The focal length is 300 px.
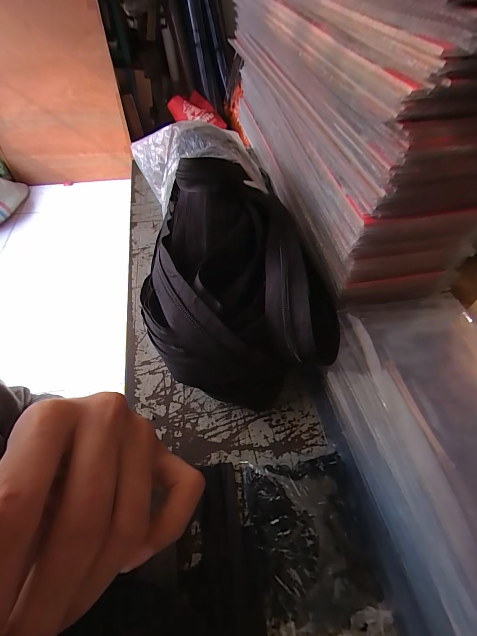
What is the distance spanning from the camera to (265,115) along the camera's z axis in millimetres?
478

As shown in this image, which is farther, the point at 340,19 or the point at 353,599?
the point at 340,19

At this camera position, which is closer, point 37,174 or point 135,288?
point 135,288

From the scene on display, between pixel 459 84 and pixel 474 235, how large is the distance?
139mm

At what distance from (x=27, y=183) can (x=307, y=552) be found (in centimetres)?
238.2

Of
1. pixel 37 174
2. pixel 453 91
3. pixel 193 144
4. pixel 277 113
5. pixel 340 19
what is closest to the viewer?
pixel 453 91

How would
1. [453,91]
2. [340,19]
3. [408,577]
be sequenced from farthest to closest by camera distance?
[340,19] > [408,577] > [453,91]

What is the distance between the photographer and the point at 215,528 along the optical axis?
23.2 cm

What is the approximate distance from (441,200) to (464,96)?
0.077 meters

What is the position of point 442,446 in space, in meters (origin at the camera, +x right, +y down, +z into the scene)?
(0.147, 0.093, 0.213)

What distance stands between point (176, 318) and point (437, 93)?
211mm

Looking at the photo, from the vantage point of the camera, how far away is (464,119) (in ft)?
0.645

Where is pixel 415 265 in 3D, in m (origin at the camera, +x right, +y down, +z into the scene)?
(0.172, -0.051, 0.287)

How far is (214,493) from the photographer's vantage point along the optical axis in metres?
0.243

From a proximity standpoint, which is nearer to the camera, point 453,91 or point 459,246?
point 453,91

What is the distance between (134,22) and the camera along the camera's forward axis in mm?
1650

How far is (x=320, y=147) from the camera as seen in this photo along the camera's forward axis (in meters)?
0.304

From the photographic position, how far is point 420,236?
26.1 centimetres

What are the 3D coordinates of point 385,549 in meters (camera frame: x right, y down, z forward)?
(0.108, 0.169, 0.216)

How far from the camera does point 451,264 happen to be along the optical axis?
289mm

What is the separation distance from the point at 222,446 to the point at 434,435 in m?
0.168

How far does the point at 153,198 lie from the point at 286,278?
13.35 inches

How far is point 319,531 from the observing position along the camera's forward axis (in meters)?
0.204
